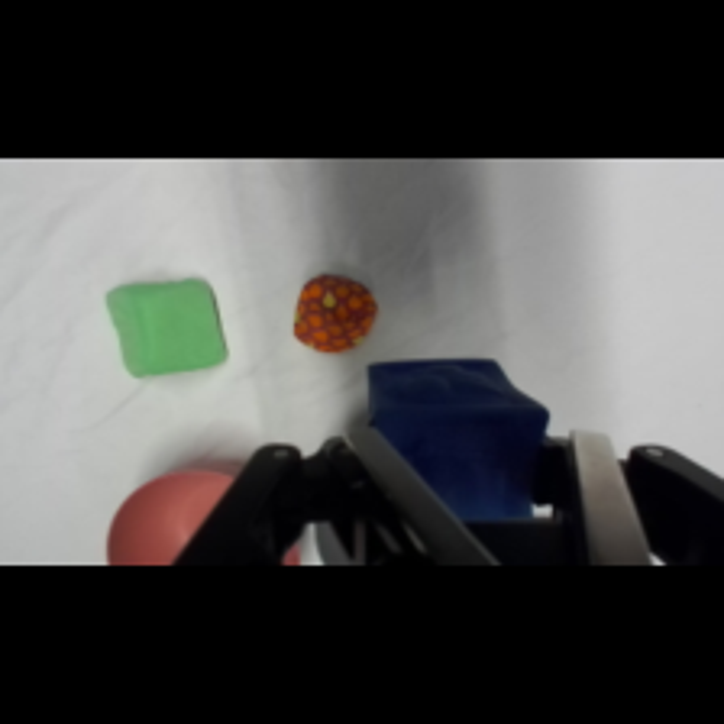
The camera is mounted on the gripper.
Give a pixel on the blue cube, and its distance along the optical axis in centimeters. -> 457,434, 12 cm
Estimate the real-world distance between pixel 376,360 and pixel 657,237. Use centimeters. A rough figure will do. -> The distance is about 27 cm.
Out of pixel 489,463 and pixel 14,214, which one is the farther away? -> Pixel 14,214 is further away.
